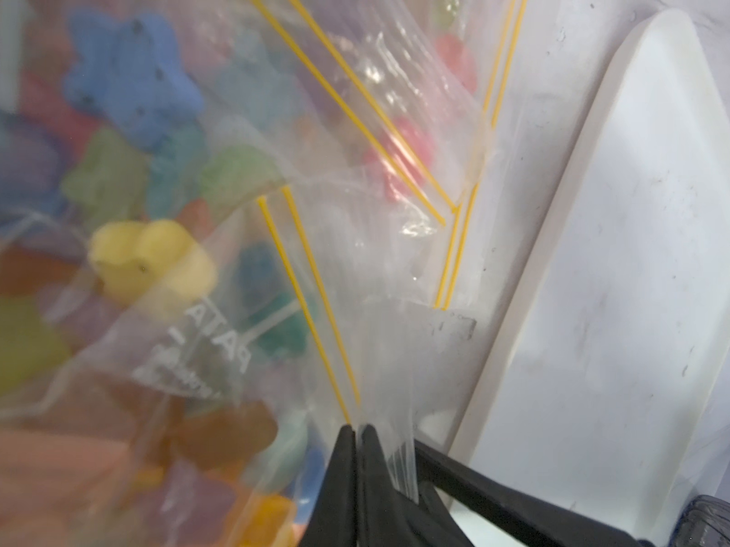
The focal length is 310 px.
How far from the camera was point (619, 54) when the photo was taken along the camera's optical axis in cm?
14.0

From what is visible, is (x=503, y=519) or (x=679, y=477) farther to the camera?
(x=679, y=477)

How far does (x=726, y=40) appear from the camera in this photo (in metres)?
0.188

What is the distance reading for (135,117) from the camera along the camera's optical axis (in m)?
0.059

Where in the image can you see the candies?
[152,265]

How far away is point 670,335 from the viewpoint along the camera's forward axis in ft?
0.749

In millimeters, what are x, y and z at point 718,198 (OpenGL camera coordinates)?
(251, 50, -219)

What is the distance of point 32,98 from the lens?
53 mm

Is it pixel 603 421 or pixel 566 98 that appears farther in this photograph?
pixel 603 421

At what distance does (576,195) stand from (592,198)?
23 mm

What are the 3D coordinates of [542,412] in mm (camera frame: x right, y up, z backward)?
(98, -72, -172)

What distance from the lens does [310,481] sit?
0.093m

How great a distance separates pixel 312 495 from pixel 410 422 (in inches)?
1.93

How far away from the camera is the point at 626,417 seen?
0.223 meters

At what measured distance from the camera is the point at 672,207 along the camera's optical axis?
19.2 centimetres

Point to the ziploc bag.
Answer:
[214, 341]

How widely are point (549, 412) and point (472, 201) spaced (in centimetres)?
13.1

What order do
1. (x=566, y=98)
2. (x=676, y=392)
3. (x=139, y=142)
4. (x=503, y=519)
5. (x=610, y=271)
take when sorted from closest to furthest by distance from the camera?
(x=139, y=142), (x=503, y=519), (x=566, y=98), (x=610, y=271), (x=676, y=392)
